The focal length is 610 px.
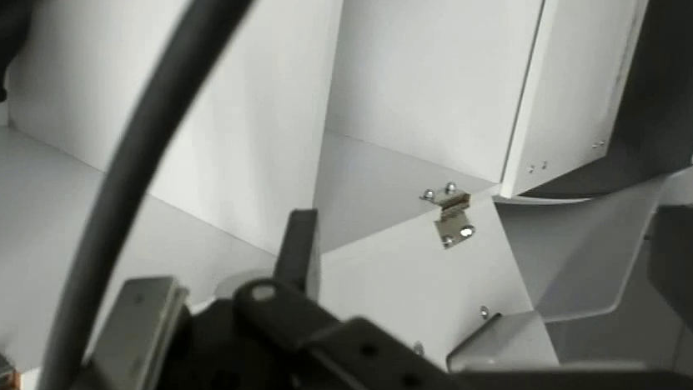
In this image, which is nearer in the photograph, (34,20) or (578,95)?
(34,20)

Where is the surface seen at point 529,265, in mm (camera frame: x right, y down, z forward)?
(163, 63, 539)

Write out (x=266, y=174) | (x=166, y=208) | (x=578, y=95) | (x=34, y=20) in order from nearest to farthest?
(x=266, y=174) → (x=166, y=208) → (x=34, y=20) → (x=578, y=95)

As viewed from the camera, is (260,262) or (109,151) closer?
(260,262)

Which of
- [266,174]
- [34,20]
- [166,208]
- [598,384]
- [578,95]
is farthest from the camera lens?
[578,95]

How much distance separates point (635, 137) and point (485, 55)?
329 millimetres

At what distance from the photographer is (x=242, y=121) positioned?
0.307 m

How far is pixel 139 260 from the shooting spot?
30.2cm

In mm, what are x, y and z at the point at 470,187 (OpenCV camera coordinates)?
(97, -6, 474)

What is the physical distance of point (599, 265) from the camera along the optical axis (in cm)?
49.7

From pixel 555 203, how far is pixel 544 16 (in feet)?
0.710

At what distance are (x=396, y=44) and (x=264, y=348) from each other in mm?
458

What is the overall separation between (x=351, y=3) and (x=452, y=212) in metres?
0.255

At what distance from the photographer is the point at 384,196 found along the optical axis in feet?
1.329

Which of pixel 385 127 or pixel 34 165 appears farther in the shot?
pixel 385 127

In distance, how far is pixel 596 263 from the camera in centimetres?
50.1

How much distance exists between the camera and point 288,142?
291 millimetres

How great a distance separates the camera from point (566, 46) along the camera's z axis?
1.571 ft

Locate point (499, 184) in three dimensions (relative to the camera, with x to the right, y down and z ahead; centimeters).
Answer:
(12.6, -0.9, 49.6)

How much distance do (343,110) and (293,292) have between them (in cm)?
47.3

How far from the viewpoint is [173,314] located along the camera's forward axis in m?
0.110

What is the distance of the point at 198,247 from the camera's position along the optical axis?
0.319 metres

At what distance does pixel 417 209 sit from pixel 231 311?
0.270 meters
